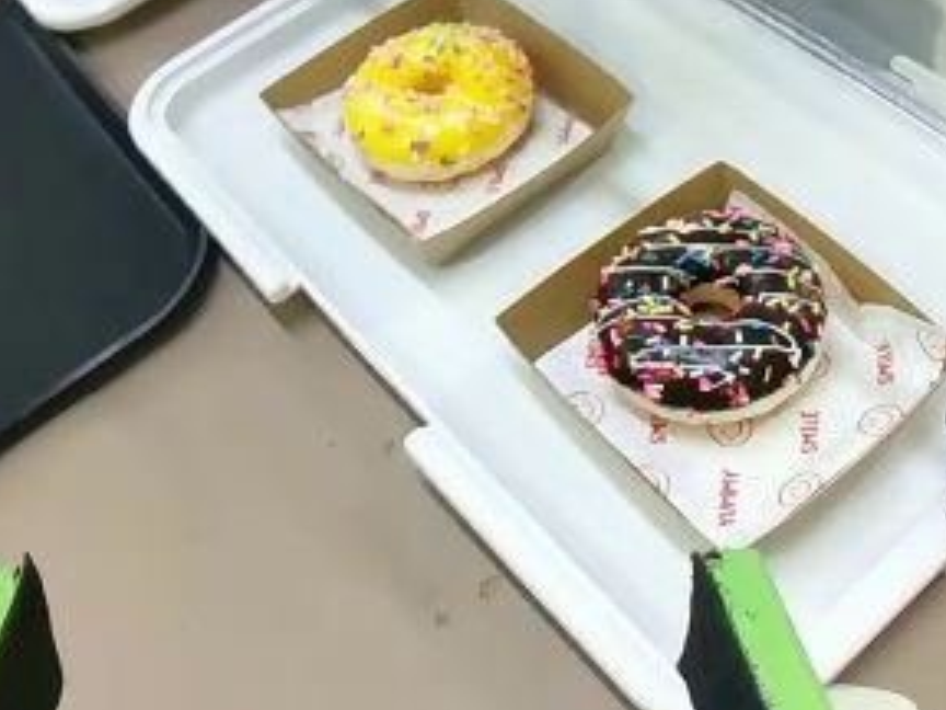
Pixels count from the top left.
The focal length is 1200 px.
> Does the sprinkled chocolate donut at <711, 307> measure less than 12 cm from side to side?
yes
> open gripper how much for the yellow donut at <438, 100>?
The physical width of the yellow donut at <438, 100> comes out to 9.0 cm.
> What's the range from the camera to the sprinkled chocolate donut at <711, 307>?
The z-distance from the camera to the sprinkled chocolate donut at <711, 307> is 47.4 cm.
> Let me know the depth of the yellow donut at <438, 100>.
From the lens, the yellow donut at <438, 100> is about 54.7 cm away.
